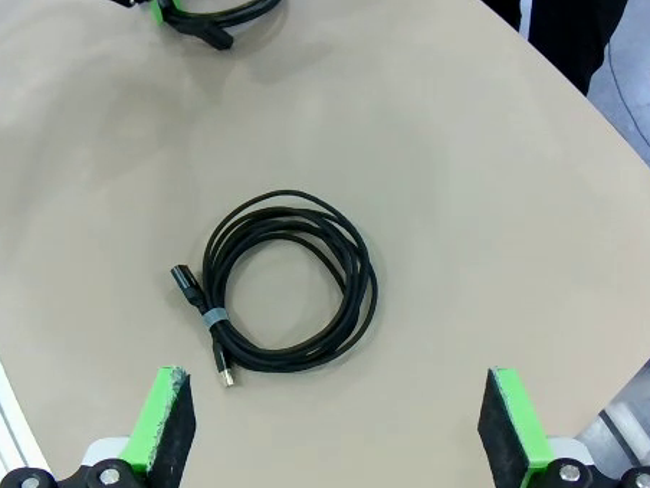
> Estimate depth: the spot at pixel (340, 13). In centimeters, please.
The spot at pixel (340, 13) sits about 51.0 cm away.
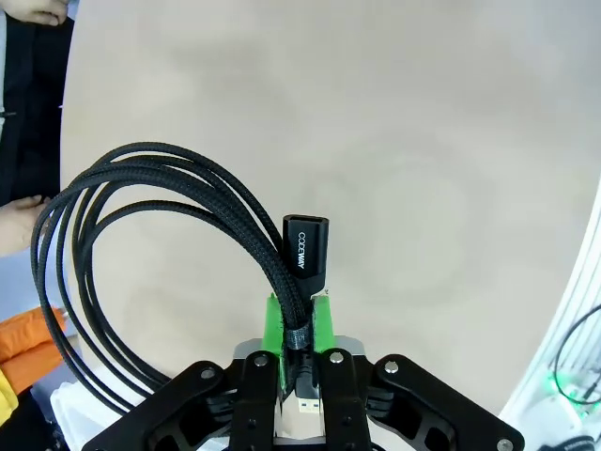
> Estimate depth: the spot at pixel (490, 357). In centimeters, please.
The spot at pixel (490, 357) sits about 31.0 cm away.
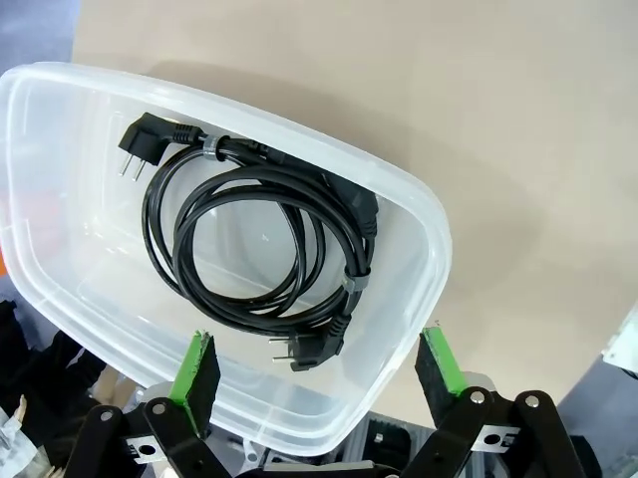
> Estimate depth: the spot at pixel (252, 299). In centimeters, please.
The spot at pixel (252, 299) sits about 30.3 cm away.
